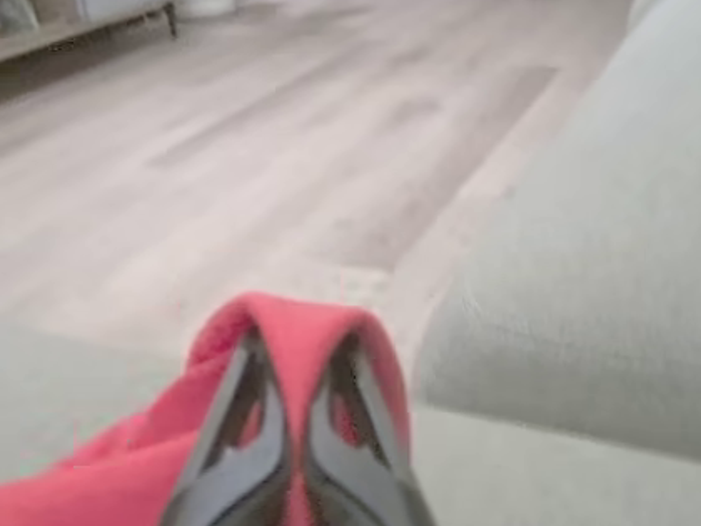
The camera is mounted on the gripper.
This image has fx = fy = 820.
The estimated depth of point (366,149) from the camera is 1759 millimeters.
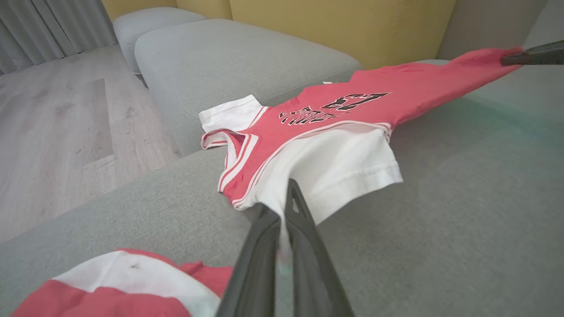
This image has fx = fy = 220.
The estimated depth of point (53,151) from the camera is 974 millimeters.
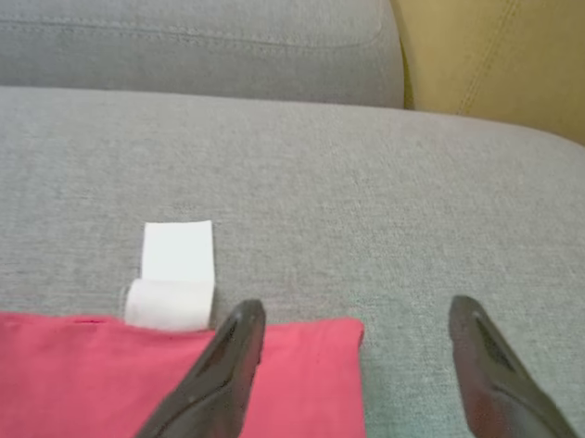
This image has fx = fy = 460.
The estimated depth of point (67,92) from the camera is 263 millimeters.
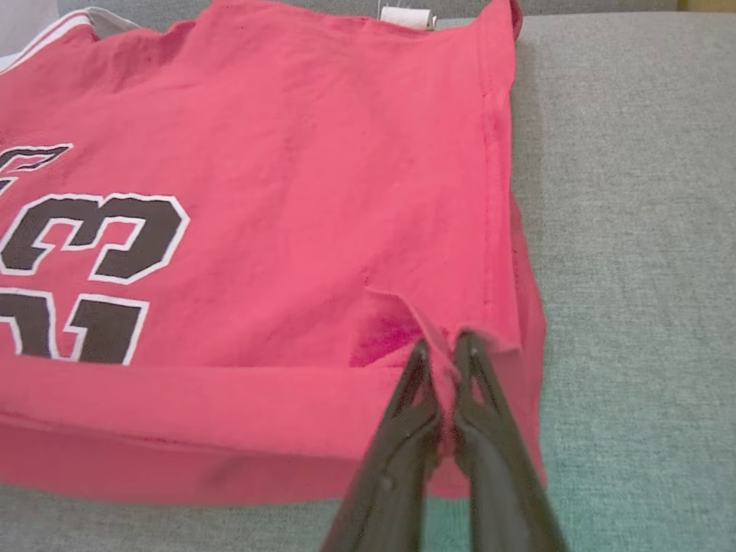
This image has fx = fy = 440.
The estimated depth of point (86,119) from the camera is 248 millimeters.
